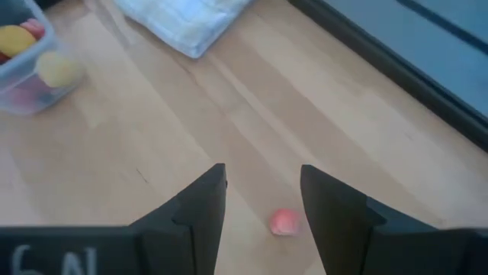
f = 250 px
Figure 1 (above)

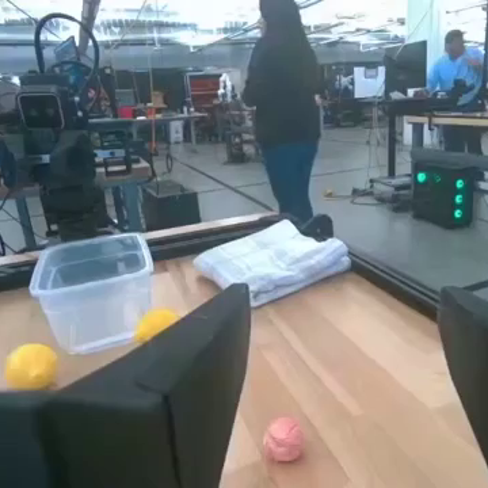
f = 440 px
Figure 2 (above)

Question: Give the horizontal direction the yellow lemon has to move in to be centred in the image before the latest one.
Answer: Right

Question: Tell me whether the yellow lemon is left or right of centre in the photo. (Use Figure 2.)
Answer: Left

